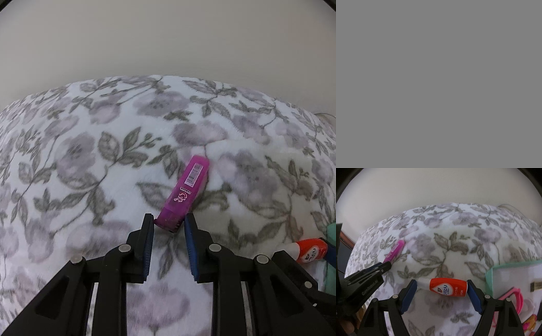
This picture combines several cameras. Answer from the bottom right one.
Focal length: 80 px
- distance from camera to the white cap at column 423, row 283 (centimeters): 10.9
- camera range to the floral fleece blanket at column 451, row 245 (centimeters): 15.3
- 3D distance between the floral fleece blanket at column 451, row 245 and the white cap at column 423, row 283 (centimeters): 8.9
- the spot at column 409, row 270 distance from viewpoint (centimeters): 15.0
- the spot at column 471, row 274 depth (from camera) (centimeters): 12.4
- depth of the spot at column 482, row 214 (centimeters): 18.0
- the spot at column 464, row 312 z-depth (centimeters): 10.0
